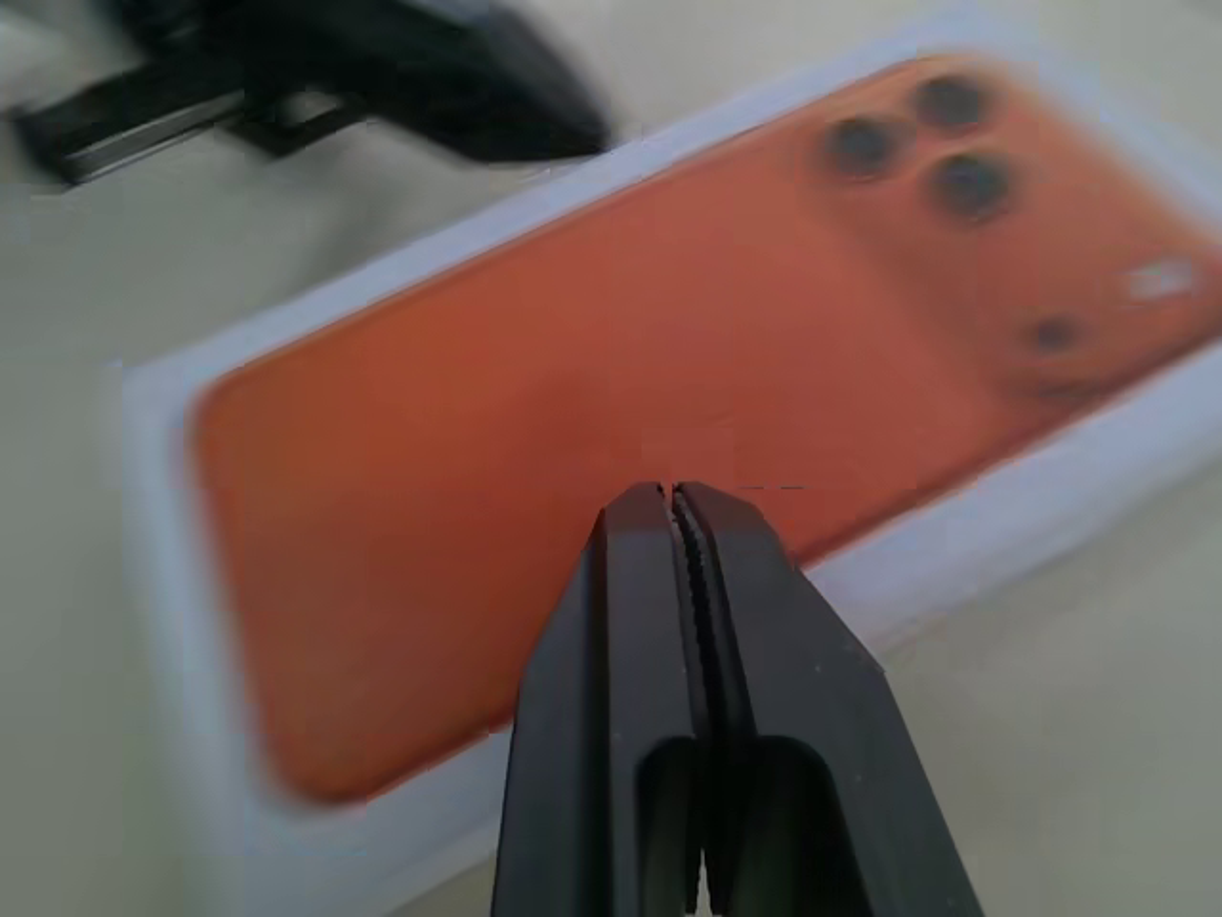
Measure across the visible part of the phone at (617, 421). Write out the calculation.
Real size ≈ 16.3 cm
Opposite edges: (234, 620), (1119, 161)
Size in the image = √((1119 − 234)² + (620 − 161)²) = 997 px
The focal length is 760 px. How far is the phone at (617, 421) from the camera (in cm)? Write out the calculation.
Depth = focal length × real size / size in the image = 760 × 16.3 / 997 = 12.4 cm
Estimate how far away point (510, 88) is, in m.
0.140
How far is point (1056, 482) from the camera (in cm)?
10.2
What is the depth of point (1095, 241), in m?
0.124
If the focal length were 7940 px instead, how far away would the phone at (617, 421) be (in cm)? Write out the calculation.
Depth = focal length × real size / size in the image = 7940 × 16.3 / 997 = 129.8 cm
